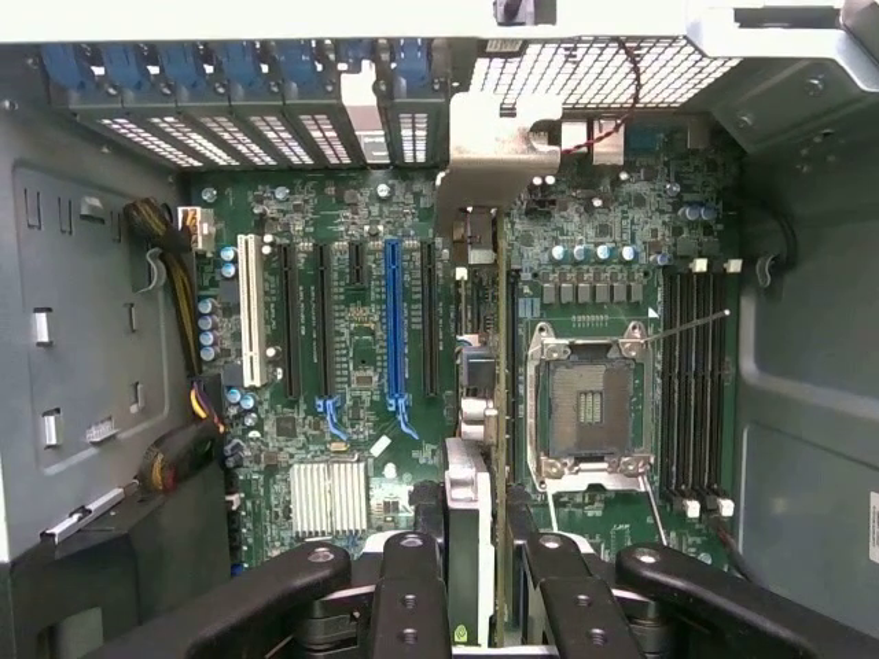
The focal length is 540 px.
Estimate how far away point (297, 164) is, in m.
0.301
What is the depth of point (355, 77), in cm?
20.4
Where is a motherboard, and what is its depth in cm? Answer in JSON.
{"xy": [349, 342], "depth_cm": 32.0}
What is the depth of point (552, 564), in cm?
10.0
